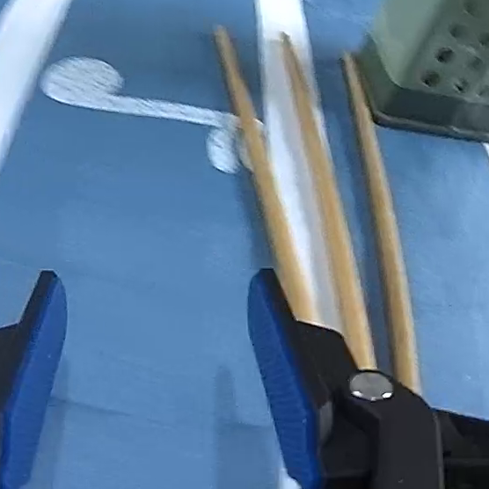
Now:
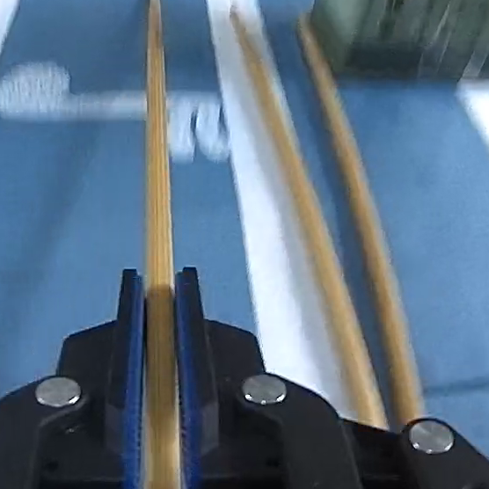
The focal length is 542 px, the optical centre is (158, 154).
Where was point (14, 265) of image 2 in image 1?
[47, 252]
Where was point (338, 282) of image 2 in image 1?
[359, 315]
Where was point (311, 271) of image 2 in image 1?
[334, 301]
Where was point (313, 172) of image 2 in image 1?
[345, 207]
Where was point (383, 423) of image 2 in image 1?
hidden
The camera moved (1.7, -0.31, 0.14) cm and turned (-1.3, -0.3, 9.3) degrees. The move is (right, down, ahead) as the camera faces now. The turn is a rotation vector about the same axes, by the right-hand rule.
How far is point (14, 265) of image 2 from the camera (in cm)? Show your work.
In image 1: (47, 252)
Lens distortion: too large to triangulate
Depth ≈ 16.9 cm
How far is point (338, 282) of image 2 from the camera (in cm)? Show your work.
In image 1: (359, 315)
Lens distortion: too large to triangulate
Depth ≈ 16.6 cm
